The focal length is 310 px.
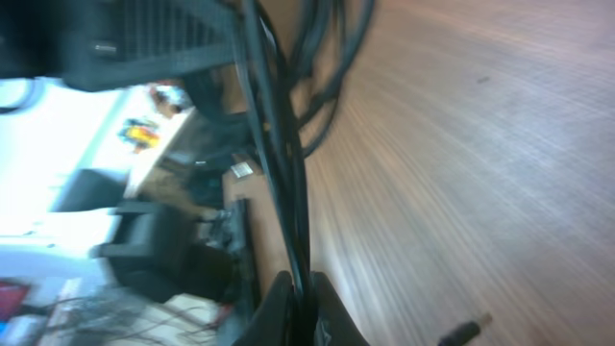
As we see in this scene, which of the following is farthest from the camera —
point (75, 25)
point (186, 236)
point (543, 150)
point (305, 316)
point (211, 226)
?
point (211, 226)

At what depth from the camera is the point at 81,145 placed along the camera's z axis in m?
2.216

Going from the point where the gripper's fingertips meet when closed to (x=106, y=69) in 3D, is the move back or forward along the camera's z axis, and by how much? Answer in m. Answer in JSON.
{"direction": "forward", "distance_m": 0.035}

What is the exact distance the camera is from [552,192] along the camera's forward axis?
0.644 feet

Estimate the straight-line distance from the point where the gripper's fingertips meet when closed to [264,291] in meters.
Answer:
0.296

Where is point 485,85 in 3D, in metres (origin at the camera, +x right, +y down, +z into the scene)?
(0.158, -0.076, 0.268)

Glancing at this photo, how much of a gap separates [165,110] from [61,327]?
1.172 metres

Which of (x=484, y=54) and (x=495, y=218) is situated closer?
(x=495, y=218)

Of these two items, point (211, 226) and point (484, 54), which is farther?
point (211, 226)

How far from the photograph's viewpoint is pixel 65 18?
12.5 cm

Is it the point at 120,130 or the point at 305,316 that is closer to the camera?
the point at 305,316

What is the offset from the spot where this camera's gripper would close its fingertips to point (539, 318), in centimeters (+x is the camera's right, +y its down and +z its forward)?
(13.2, 4.7, 7.8)

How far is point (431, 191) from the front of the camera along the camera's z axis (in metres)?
0.261

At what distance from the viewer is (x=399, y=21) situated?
0.415 m

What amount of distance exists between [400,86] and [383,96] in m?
0.022

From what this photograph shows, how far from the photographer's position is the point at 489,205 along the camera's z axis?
221mm

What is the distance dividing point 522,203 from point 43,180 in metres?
2.808

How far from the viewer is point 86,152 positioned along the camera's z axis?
2206 millimetres

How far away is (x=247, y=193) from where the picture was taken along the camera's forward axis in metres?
0.517

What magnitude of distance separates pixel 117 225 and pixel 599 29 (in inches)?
17.14

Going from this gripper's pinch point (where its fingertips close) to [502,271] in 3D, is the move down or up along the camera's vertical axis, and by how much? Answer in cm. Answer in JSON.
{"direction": "down", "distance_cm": 2.8}

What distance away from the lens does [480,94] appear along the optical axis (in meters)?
0.269

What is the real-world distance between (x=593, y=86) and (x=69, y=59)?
301 mm

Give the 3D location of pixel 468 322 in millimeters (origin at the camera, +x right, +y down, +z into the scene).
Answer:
(105, 96, 198)

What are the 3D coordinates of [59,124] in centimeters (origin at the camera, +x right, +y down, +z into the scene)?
(-170.0, -33.2, 213.8)

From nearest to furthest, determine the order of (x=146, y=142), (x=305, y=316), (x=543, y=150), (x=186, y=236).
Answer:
(x=305, y=316) → (x=543, y=150) → (x=186, y=236) → (x=146, y=142)

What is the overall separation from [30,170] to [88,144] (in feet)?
1.324
